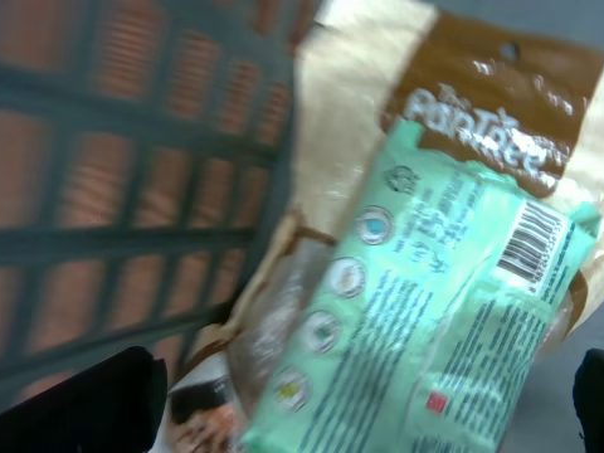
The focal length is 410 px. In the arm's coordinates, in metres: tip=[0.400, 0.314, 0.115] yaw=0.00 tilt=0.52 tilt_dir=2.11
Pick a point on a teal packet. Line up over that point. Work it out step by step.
Teal packet: at (399, 376)
Spot straight below the gripper: (383, 333)
Offset right in the image ≈ 0.006 m
Offset up in the image ≈ -0.014 m
Image right, in the arm's axes = (cos(yaw), sin(yaw)) = (cos(0.00), sin(0.00)) = (1.000, 0.000)
Image up, in the arm's axes = (-sin(yaw), cos(yaw)) = (0.000, 1.000)
Move = offset right · image right + offset up · image up = 0.006 · (1.000, 0.000) + (-0.014) · (0.000, 1.000) = (0.006, -0.014) m
New position = tip + move = (0.400, 0.314) + (0.006, -0.014) = (0.406, 0.300) m
Distance to move = √(0.006² + (-0.014)²) = 0.015 m
Lined up before the move (within 0.02 m)? 0.015 < 0.02, so yes
